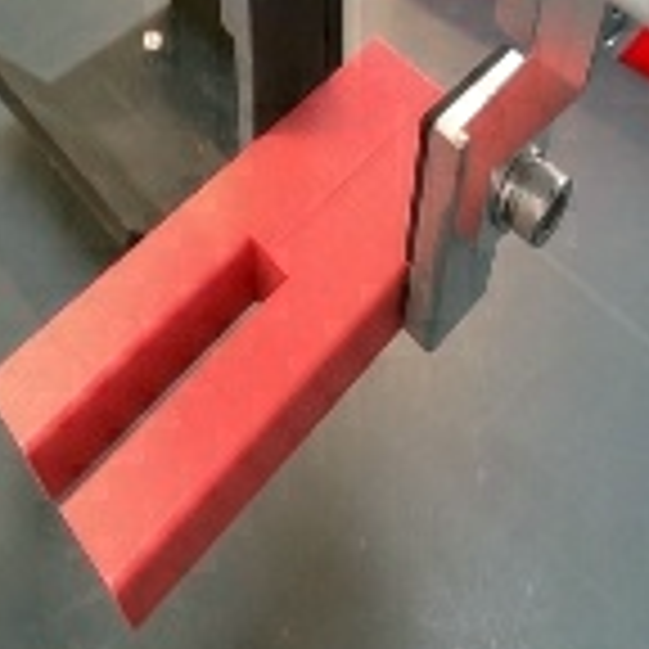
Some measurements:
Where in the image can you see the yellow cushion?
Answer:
Not in frame
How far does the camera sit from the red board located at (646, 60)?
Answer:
Around 330 millimetres
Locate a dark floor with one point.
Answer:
(565, 637)
